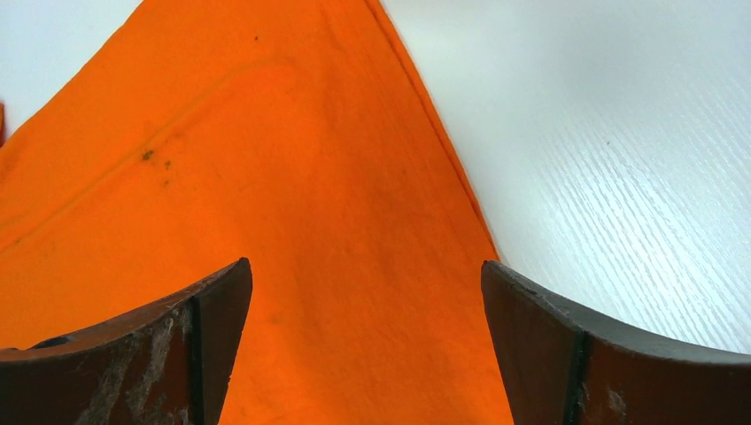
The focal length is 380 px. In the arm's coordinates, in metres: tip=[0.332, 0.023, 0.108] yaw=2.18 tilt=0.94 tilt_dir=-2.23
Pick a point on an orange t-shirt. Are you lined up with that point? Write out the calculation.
Orange t-shirt: at (238, 139)
Going straight down, the gripper lands at: (424, 251)
Gap right in the picture ≈ -0.138 m
Gap up in the picture ≈ 0.078 m
Picture right, in the arm's axes = (cos(yaw), sin(yaw)) = (cos(2.18), sin(2.18)) = (-0.572, 0.820)
Picture up, in the arm's axes = (-sin(yaw), cos(yaw)) = (-0.820, -0.572)
Move = gap right × picture right + gap up × picture up = -0.138 × (-0.572, 0.820) + 0.078 × (-0.820, -0.572) = (0.015, -0.158) m
Target = tip + move = (0.332, 0.023) + (0.015, -0.158) = (0.347, -0.135) m
Distance to move = √(0.015² + (-0.158)²) = 0.159 m
Lined up (within 0.02 m)? 0.159 ≥ 0.02, so no
